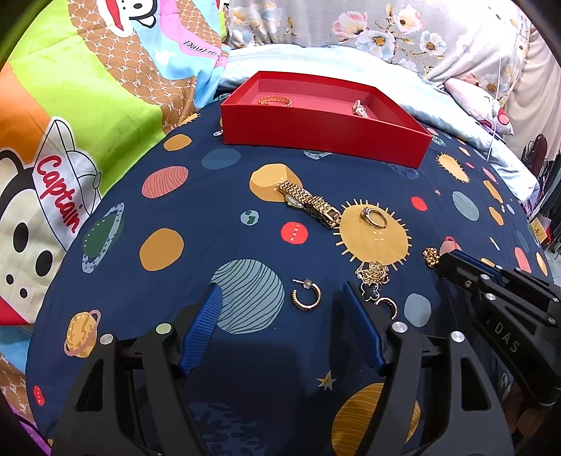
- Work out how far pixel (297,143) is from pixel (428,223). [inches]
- That's roughly 6.2 in.
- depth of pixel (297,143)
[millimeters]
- I'd estimate 219 mm.
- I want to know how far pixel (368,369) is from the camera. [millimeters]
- Looks like 94 mm.
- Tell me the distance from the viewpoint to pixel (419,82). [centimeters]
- Its depth is about 76.8 cm.
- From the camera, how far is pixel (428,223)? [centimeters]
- 16.9 cm or so.
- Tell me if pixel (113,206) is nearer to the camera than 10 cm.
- No
